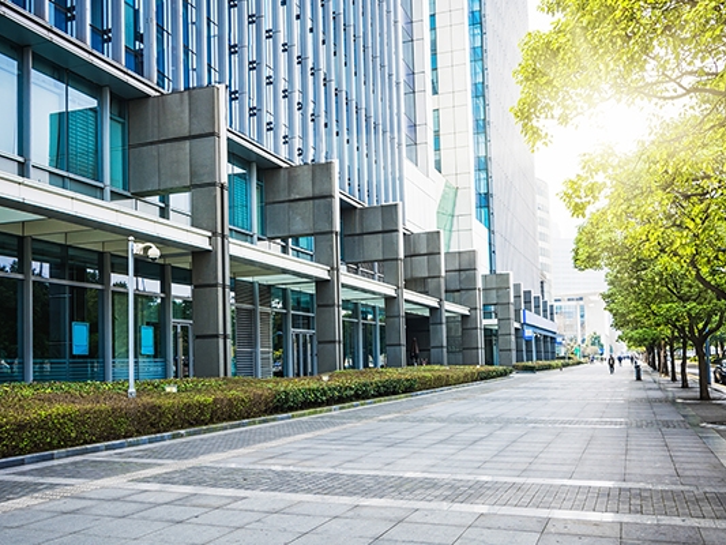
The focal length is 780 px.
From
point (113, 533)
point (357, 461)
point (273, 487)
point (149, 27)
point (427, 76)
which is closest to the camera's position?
point (113, 533)

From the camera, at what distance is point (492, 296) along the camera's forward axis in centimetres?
6689

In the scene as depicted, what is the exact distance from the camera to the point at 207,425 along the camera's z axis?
16217 millimetres

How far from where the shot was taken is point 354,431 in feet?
53.2

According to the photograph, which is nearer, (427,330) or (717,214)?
(717,214)

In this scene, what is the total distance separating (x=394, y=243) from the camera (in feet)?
127

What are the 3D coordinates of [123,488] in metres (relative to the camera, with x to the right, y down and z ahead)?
(-2.91, 2.62, 9.50)

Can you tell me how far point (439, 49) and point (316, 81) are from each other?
38.3 metres

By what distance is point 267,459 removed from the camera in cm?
1190

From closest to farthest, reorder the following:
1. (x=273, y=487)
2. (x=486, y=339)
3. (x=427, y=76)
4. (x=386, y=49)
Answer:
(x=273, y=487) → (x=386, y=49) → (x=427, y=76) → (x=486, y=339)

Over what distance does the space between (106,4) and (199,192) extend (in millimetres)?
5821

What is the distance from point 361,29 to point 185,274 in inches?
902

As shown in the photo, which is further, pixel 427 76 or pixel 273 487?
pixel 427 76

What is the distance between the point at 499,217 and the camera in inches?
3061

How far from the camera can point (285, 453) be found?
12693mm

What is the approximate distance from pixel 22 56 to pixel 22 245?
4.87m

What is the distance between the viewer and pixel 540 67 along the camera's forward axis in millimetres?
11013

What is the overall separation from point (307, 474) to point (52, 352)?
13.3 m

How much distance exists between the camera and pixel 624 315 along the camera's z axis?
1539 inches

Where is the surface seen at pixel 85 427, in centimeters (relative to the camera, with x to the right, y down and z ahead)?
(-460, 256, 1295)

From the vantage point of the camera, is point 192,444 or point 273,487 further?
point 192,444

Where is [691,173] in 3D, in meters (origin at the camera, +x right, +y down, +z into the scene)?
(4.54, -1.37, 10.78)

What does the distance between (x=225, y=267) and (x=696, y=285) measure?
14392 mm
